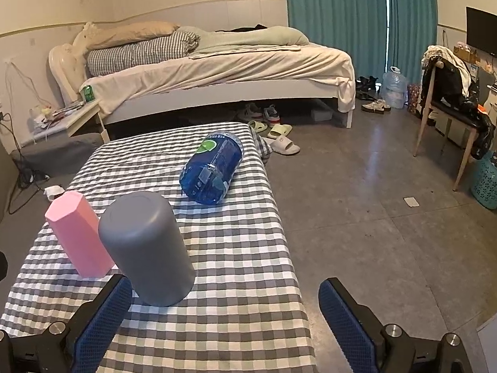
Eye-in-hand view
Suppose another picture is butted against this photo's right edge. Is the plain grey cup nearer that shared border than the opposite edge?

no

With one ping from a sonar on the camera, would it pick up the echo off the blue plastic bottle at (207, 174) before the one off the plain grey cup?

no

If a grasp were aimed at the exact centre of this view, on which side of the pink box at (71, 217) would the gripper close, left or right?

right

